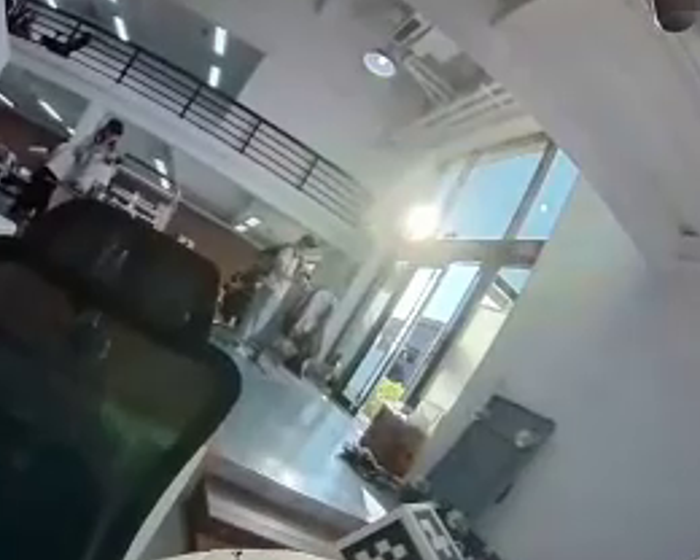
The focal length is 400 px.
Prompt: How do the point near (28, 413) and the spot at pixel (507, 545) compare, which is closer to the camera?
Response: point near (28, 413)

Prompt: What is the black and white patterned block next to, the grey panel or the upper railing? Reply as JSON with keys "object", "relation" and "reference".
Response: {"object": "black and white patterned block", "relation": "next to", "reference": "grey panel"}

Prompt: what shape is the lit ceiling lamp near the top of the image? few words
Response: Round

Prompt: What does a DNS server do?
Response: A DNS server translates domain names into IP addresses so computers can find each other on a network.

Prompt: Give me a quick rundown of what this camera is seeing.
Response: It's a tilted view of a bright, open indoor space with tall windows, a railed upper level and sun glare coming in. A dark chair back fills the left foreground next to a long shiny surface. A few people are in the background.

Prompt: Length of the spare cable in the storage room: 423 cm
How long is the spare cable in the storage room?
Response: The spare cable in the storage room is 423 cm long.

